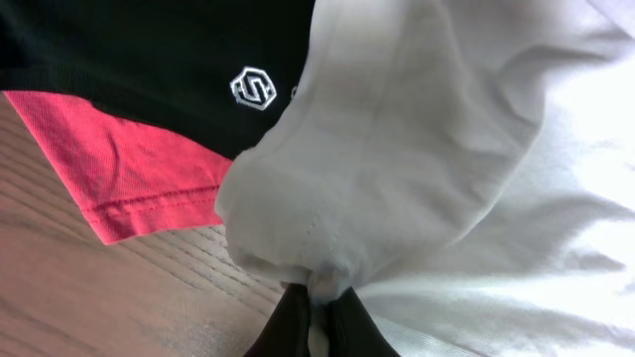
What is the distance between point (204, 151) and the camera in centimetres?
14.8

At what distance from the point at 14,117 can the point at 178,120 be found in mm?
89

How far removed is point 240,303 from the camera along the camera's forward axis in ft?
0.57

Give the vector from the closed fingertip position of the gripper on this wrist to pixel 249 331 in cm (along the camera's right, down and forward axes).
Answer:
(-3.8, 5.0, 8.1)

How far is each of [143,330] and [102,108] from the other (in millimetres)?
122

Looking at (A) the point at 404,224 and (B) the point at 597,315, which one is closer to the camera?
(A) the point at 404,224

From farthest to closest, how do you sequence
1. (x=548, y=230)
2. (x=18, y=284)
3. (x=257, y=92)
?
(x=18, y=284) > (x=548, y=230) > (x=257, y=92)

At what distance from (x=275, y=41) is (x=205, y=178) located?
7.1cm

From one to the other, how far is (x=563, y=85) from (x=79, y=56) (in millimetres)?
197

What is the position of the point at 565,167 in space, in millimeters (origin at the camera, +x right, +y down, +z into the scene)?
(110, -5, 143)

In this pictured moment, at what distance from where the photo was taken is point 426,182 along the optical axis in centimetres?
13.9

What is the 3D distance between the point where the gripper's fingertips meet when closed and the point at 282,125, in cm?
6.8

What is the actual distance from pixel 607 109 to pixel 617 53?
0.073ft

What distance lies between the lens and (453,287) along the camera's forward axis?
151 millimetres

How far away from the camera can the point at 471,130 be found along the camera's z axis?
136 mm

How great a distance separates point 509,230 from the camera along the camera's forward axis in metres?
0.15

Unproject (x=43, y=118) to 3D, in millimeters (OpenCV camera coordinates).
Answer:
(-121, -27, 140)

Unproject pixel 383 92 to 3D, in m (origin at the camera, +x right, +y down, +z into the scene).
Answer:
(0.027, -0.036, 0.134)

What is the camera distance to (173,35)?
119mm

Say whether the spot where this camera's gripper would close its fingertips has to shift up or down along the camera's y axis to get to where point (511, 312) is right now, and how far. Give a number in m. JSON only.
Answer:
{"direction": "down", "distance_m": 0.034}

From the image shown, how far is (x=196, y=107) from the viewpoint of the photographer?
12.6cm

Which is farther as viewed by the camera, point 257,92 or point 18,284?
point 18,284

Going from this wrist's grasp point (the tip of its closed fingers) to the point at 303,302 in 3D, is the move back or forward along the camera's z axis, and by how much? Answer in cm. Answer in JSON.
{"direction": "back", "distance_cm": 1.8}

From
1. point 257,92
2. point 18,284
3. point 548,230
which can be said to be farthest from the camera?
point 18,284

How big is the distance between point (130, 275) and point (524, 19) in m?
0.22

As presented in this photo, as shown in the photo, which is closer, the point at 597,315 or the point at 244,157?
the point at 244,157

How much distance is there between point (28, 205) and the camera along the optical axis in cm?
16.2
